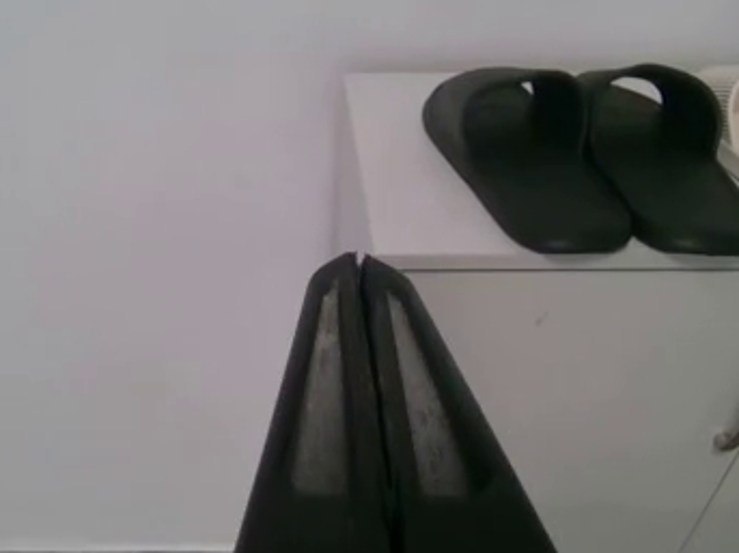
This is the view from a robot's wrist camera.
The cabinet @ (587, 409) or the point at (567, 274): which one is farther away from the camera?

the cabinet @ (587, 409)

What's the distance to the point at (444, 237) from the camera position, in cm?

34.3 cm

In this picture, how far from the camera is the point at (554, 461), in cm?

43.6 cm

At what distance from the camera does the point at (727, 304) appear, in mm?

376 mm

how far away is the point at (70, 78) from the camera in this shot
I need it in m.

0.530 m

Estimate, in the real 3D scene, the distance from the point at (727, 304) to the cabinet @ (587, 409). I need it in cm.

9.2 cm

